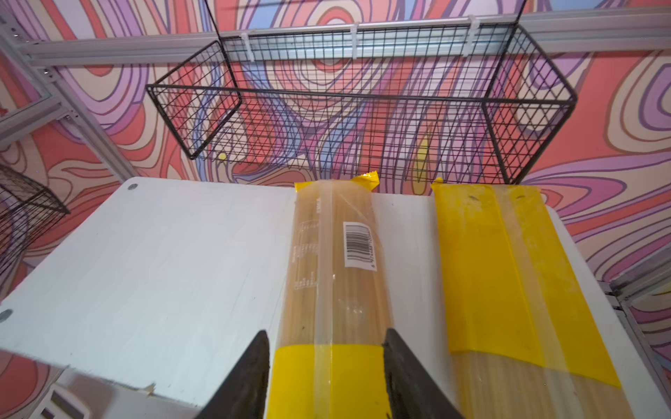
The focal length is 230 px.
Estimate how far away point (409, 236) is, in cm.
21.9
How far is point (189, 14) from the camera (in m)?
0.36
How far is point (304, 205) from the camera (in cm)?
21.7
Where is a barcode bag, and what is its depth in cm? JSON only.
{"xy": [327, 380], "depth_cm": 12.7}
